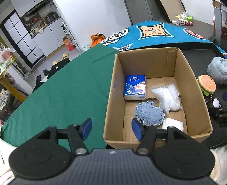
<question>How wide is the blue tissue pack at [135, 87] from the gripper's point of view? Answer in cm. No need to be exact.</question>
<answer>5cm</answer>
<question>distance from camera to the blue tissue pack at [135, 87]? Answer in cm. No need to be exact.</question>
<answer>25cm</answer>
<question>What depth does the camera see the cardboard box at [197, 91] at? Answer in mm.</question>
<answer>131mm</answer>
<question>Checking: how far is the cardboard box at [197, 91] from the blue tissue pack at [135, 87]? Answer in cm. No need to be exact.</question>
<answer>14cm</answer>
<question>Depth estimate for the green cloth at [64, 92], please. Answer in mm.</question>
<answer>408mm</answer>
